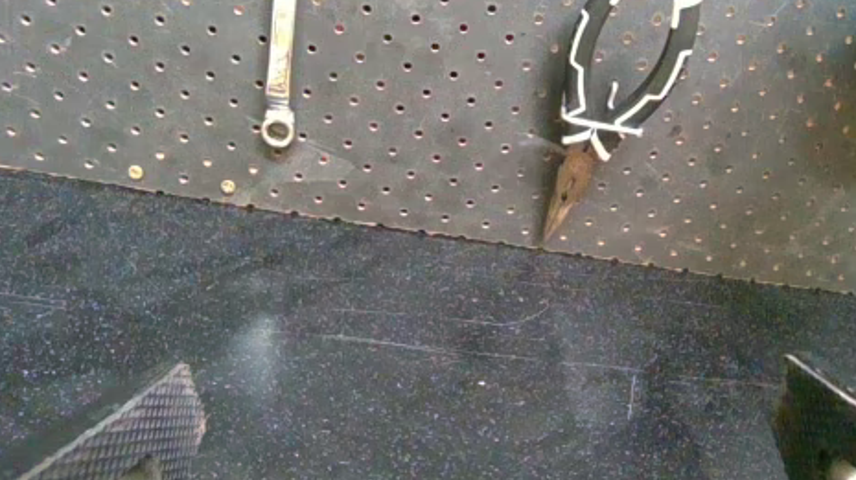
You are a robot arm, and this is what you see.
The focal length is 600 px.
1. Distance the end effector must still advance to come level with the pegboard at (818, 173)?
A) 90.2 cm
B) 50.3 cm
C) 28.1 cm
C
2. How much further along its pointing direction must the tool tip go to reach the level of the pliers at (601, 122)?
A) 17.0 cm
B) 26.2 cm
B
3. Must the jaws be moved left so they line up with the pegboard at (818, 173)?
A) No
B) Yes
A
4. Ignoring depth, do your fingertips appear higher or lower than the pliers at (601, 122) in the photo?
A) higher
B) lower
B
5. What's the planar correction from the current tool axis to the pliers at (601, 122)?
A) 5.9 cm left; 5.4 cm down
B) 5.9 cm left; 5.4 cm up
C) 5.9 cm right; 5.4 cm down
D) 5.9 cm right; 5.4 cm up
C
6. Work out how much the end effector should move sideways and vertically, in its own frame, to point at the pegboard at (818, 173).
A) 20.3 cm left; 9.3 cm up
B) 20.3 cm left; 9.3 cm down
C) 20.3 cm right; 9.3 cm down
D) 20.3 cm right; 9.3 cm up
C
